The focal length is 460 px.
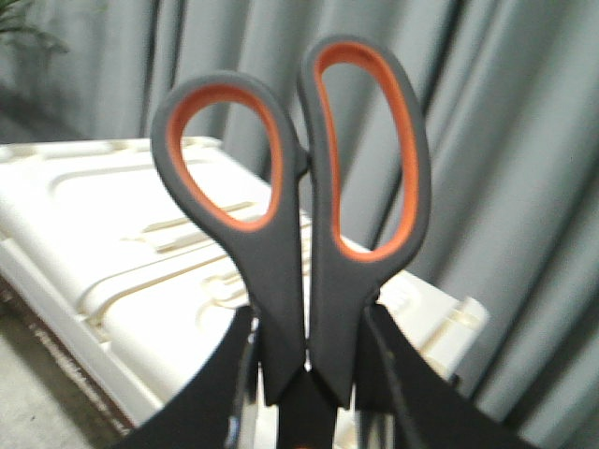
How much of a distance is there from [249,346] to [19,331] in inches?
14.33

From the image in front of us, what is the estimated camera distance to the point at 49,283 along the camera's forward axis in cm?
28.9

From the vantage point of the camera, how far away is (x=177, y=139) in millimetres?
121

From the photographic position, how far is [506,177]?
605 mm

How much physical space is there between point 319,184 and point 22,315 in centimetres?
27.7

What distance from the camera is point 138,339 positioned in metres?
0.245

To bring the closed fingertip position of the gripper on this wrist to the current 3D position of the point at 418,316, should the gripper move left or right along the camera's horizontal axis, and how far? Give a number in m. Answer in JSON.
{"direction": "right", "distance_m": 0.084}

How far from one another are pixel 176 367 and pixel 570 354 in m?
0.591

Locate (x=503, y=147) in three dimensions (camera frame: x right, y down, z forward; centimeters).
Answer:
(26.6, -9.0, 61.4)

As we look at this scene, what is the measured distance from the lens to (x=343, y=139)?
2.394 ft

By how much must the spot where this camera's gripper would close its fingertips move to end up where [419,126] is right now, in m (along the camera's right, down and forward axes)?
(0.032, -0.056, 0.011)

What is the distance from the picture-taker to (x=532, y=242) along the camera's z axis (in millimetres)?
597

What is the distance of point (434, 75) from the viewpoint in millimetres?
615

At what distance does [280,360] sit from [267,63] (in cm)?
70.9

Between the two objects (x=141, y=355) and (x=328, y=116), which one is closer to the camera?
(x=328, y=116)

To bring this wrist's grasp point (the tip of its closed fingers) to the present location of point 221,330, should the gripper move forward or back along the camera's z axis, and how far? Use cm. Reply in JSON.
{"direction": "forward", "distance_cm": 14.2}

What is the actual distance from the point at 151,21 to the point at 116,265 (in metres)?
0.780

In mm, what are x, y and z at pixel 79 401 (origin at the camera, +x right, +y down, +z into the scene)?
(-166, 139, 344)

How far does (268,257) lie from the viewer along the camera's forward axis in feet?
0.372

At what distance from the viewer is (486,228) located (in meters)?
0.624

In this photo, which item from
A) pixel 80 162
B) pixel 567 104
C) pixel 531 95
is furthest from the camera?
pixel 531 95

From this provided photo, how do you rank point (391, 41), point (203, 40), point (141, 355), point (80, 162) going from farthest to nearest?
point (203, 40)
point (391, 41)
point (80, 162)
point (141, 355)

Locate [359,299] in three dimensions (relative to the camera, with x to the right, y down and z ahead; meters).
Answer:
(0.014, 0.020, 0.109)

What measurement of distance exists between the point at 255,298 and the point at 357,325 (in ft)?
0.081

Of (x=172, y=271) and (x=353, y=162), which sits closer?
(x=172, y=271)

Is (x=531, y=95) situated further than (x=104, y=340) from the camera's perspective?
Yes

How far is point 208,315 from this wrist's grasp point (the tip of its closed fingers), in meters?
0.161
